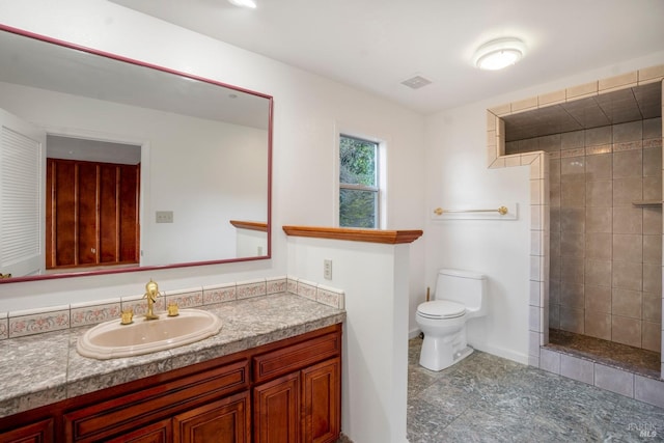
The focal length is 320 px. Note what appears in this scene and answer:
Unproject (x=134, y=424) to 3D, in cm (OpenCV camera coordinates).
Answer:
(-71, 73, 114)

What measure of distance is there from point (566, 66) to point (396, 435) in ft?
9.06

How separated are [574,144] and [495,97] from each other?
987 millimetres

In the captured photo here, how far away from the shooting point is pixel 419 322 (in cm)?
271

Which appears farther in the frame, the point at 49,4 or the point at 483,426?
the point at 483,426

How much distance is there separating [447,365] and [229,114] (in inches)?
102

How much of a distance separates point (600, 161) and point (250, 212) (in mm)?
3241

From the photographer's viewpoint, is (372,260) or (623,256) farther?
(623,256)

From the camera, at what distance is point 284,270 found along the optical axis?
2.25m

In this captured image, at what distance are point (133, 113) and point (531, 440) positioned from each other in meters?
2.88

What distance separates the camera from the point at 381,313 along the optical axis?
1.64m

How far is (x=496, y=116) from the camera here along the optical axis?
9.67ft

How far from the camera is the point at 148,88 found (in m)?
1.76

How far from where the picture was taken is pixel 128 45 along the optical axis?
5.56ft

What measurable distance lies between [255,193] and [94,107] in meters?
0.95

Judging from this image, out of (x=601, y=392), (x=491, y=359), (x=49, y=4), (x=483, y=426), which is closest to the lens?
(x=49, y=4)

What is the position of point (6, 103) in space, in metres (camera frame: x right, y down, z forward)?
(-1.44, -0.52, 1.41)

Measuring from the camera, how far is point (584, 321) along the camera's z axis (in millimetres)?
3080

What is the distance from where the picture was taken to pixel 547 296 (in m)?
2.72

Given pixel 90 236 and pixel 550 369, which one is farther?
pixel 550 369

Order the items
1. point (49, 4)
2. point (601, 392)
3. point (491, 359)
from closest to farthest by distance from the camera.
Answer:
point (49, 4), point (601, 392), point (491, 359)

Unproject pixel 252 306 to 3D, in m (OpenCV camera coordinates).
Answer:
(-0.46, 0.50, 1.86)

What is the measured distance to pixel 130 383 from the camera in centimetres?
113
